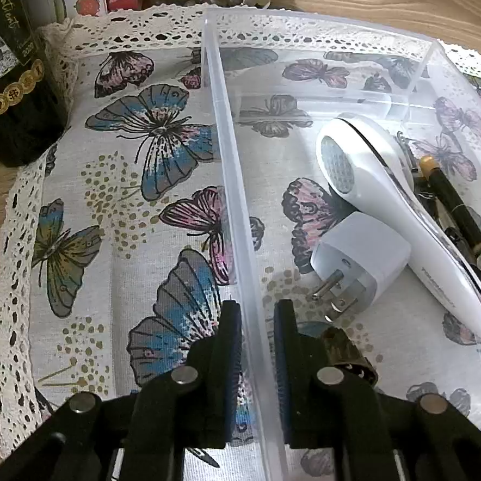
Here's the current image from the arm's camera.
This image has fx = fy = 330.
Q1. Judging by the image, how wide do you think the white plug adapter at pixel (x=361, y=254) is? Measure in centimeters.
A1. I'd estimate 4.6 centimeters.

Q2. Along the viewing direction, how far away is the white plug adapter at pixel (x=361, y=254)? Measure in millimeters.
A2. Estimated at 137 millimeters.

